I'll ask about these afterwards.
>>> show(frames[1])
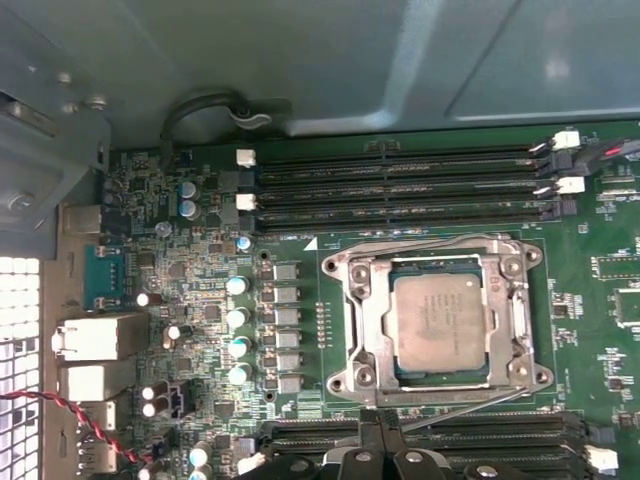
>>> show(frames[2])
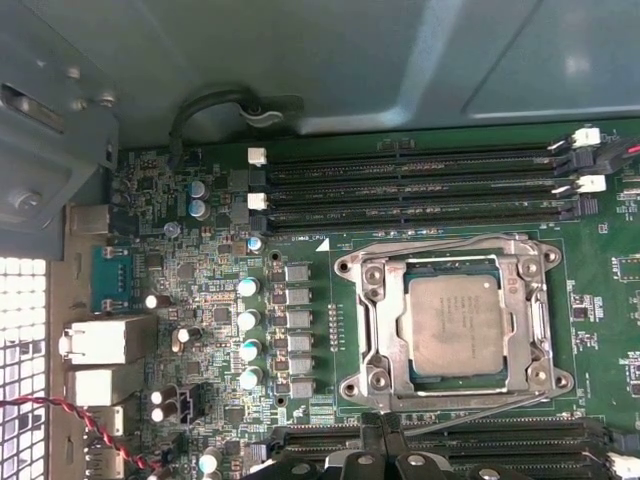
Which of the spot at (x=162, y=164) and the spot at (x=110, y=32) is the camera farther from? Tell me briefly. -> The spot at (x=162, y=164) is farther.
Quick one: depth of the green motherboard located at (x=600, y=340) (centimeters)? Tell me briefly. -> About 17.6 cm.
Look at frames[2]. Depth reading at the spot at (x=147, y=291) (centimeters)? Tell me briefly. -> Roughly 18.8 cm.
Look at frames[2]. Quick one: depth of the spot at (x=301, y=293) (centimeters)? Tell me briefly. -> Roughly 17.8 cm.
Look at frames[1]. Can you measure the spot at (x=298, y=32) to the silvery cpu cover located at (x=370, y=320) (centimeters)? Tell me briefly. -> Approximately 11.9 cm.
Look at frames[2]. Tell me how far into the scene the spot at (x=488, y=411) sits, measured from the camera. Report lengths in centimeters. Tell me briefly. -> The spot at (x=488, y=411) sits about 17.4 cm away.
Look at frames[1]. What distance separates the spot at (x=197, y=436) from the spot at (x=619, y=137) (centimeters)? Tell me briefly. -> Somewhere around 24.7 cm.
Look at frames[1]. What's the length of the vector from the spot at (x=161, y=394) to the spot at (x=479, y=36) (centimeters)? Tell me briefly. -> Roughly 18.9 cm in a straight line.
